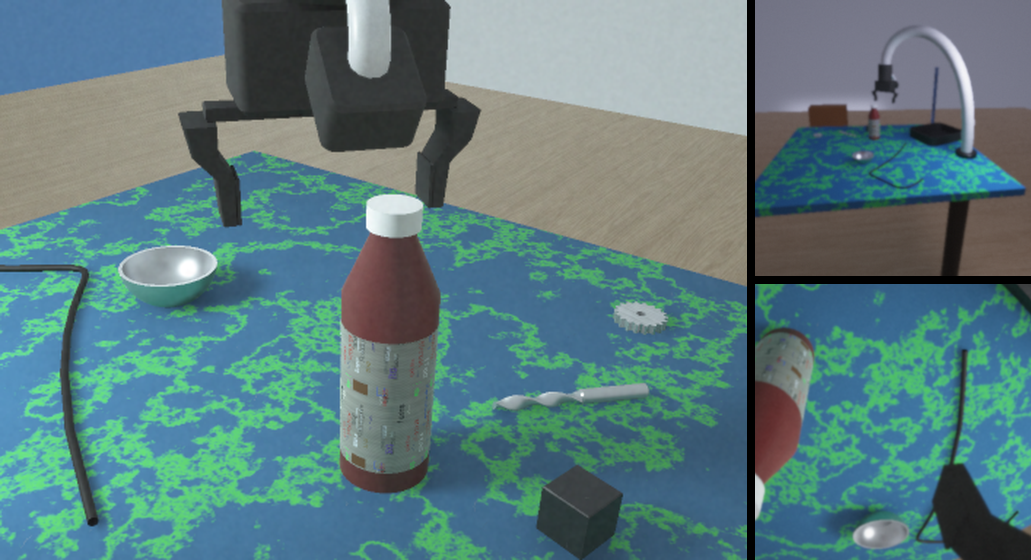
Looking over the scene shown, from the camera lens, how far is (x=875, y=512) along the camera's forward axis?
1.280ft

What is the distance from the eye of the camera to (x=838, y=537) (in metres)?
0.442

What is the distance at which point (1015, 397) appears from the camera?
32.1 cm

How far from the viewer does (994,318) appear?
260 millimetres

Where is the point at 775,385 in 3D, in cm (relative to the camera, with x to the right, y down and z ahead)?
(-6.8, -2.1, 15.6)

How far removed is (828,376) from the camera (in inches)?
10.65

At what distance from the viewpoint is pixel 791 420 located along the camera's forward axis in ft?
0.497

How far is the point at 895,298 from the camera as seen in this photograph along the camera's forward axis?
9.30 inches

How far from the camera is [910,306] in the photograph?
24.2cm

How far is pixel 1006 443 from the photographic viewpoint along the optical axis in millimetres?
365
